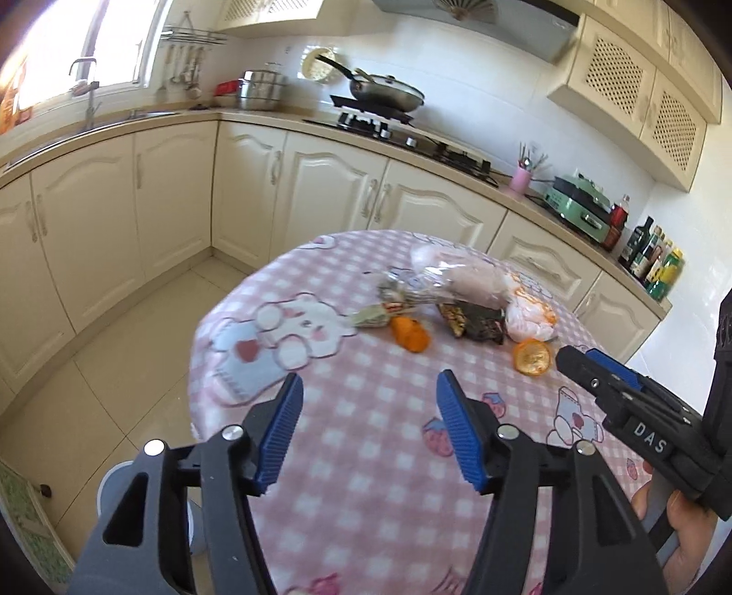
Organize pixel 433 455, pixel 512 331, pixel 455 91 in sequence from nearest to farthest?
pixel 433 455 < pixel 512 331 < pixel 455 91

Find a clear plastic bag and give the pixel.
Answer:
(458,279)

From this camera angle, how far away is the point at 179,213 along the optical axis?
39.39 inches

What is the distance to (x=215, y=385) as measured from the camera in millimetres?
164

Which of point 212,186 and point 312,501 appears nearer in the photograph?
point 312,501

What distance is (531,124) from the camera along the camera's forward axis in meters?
0.965

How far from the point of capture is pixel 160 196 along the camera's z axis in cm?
85.4

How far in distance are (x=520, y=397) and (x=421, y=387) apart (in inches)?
4.26

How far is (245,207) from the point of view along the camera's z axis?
1.117 metres

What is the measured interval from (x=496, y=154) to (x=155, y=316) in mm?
1729

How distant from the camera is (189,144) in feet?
2.795

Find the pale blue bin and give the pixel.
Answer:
[115, 485]

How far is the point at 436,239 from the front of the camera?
1.523ft

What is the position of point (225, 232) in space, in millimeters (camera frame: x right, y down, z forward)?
(-710, -364, 1238)

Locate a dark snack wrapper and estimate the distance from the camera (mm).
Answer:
(476,321), 293 mm

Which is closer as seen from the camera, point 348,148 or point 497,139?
point 348,148

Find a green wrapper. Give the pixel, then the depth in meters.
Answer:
(371, 318), 0.243 meters

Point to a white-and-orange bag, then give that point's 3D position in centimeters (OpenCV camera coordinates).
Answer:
[526,316], at (17.9, 1.2, 28.3)

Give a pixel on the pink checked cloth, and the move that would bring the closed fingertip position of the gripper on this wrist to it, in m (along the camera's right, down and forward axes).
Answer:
(366, 458), offset (-0.001, 0.060, 0.026)

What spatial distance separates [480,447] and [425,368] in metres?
0.161

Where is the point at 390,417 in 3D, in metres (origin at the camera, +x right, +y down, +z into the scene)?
(0.015, 0.078, 0.186)

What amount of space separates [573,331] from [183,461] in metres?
0.498

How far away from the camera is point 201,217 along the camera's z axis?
114.9cm
